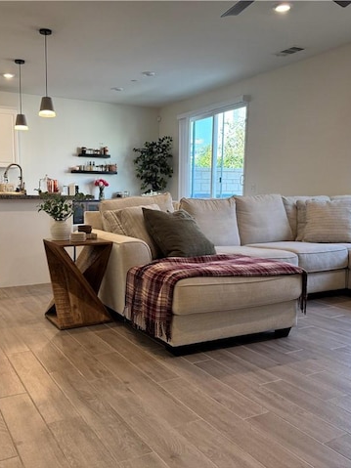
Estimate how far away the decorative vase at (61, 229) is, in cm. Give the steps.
Edges: (61, 220), (61, 241)
Real span ≈ 15.5 cm
Apparent span = 241 - 220 = 21 px
Focal length ≈ 420 px
Distance = focal length × real span / apparent span = 420 × 15.5 / 21 = 310.0 cm
